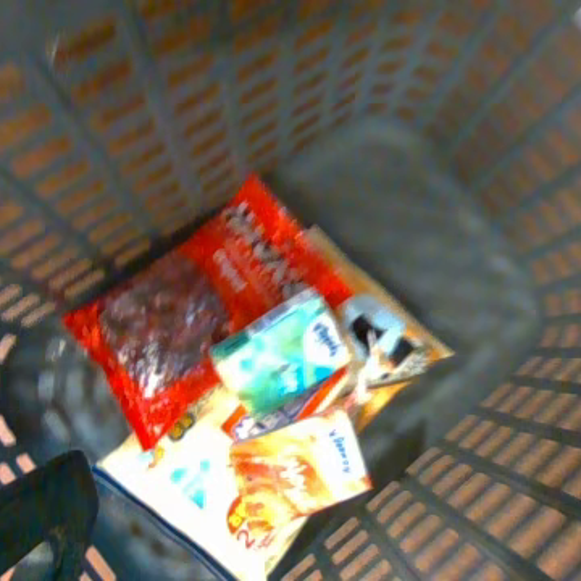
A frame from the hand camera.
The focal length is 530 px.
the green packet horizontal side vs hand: Left
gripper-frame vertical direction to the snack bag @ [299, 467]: Down
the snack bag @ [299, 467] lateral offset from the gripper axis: Left by 4 cm
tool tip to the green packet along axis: 20 cm
